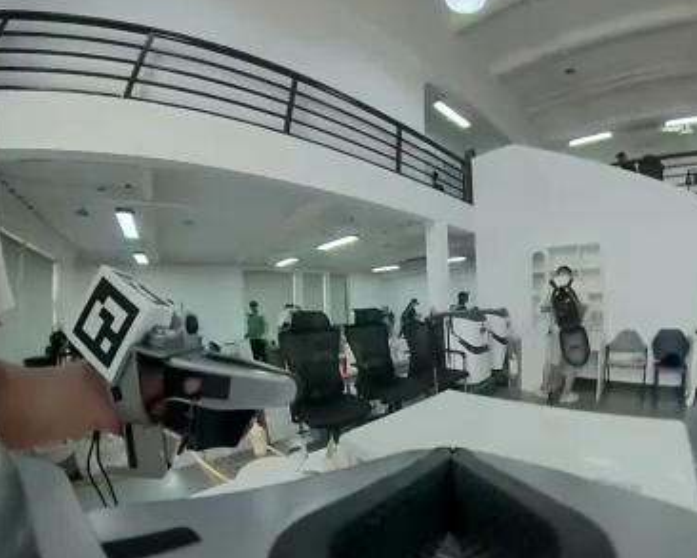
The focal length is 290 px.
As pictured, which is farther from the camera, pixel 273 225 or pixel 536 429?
pixel 273 225

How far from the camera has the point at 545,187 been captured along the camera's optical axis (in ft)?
10.547

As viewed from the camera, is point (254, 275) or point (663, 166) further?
point (254, 275)

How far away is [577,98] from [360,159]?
538.7 cm

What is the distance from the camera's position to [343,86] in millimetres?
3473

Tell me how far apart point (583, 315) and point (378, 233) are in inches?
146.28

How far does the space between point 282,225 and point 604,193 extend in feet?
15.046

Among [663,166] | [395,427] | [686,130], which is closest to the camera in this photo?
[395,427]

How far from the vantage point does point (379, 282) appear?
751.7cm

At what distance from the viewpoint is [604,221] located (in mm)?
2524

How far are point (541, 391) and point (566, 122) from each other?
6.773m

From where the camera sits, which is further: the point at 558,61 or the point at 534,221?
the point at 558,61

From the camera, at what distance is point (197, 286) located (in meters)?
7.120

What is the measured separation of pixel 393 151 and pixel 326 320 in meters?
2.668

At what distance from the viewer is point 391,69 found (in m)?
3.907

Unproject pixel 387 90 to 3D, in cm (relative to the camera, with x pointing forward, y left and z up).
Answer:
(387.7, -39.8, 272.9)

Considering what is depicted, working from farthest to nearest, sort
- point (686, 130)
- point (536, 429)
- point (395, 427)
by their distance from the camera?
point (686, 130) → point (395, 427) → point (536, 429)

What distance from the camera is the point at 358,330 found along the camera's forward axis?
2701 mm

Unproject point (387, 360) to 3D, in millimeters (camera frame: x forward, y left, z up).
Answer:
(2674, -346, -776)

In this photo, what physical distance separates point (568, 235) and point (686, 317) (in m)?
1.770

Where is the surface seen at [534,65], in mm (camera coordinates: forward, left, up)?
(4289, -3247, 4446)

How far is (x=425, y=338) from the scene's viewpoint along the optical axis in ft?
9.782

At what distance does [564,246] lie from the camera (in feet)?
9.446
